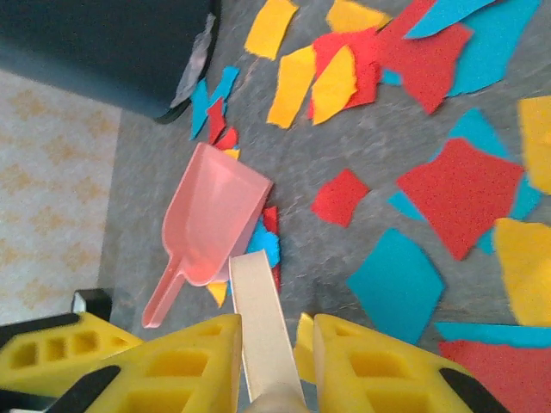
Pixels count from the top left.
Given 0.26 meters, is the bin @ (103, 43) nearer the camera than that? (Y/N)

N

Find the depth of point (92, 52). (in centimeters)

37.4 centimeters

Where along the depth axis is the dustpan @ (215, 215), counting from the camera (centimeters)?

37.1 centimeters

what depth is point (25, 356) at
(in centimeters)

14.4 centimeters

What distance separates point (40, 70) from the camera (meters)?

0.377 meters

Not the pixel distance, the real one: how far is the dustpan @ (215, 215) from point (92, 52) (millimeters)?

229 millimeters

